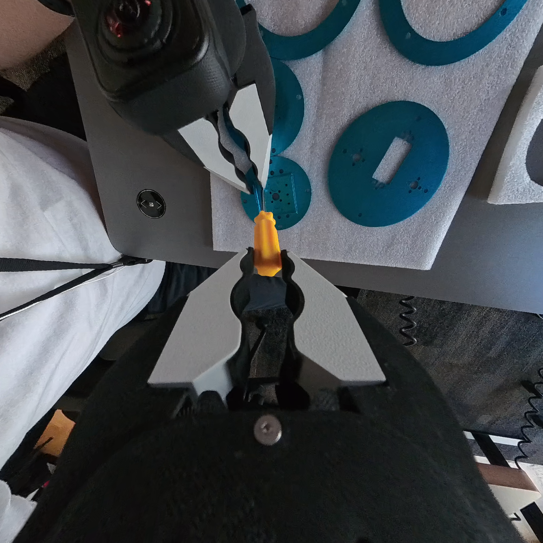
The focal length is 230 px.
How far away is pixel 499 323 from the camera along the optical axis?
3.783ft

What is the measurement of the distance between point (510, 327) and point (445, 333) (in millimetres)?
299

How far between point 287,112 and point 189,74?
0.188 m

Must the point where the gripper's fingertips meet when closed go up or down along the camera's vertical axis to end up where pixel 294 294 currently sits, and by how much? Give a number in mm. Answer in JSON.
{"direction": "down", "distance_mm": 24}

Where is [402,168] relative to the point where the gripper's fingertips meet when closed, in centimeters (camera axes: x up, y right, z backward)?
(9.5, 13.9, -8.7)

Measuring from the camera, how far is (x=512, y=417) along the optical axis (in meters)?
1.474

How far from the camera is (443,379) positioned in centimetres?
136.4

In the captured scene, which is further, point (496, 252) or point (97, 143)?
point (496, 252)

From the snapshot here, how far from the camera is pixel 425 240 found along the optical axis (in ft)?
0.903

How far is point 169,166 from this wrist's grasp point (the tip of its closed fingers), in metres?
0.187

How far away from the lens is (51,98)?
0.347 m

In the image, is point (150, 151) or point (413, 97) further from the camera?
point (150, 151)

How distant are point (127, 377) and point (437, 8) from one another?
0.324 meters

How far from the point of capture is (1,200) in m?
0.213

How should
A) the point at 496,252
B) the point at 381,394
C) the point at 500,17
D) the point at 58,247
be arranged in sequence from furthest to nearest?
the point at 496,252, the point at 58,247, the point at 500,17, the point at 381,394

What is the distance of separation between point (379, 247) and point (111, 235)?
349 mm

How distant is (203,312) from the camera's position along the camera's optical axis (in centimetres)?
8.7

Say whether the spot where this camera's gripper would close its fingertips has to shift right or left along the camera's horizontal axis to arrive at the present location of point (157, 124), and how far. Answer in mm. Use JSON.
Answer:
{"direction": "left", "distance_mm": 39}

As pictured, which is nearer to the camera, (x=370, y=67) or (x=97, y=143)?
(x=370, y=67)

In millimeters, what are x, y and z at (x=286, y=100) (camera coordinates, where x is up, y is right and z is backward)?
(164, 14, -219)

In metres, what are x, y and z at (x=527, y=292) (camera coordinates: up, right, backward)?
(-0.027, 0.341, -0.303)

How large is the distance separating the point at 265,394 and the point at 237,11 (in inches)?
68.29

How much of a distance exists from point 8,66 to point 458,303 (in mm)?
1521

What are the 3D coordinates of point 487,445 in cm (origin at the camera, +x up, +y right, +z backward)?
(-112.2, 139.2, -147.1)

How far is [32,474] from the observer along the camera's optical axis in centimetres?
106.9

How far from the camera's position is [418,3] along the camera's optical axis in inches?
7.27

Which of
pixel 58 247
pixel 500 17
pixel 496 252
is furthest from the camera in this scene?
pixel 496 252
